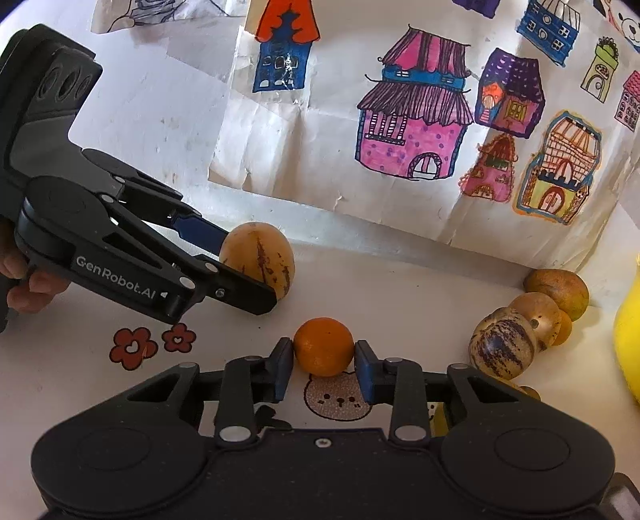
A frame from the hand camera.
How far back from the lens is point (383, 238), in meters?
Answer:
It's roughly 0.242 m from the lens.
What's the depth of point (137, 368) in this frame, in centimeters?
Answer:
13.9 cm.
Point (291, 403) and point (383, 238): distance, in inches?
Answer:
Just about 6.0 in.
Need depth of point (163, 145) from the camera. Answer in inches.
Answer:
8.2 in from the camera.
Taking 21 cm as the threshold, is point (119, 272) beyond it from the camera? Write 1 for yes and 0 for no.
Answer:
0
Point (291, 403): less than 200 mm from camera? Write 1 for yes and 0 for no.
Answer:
1
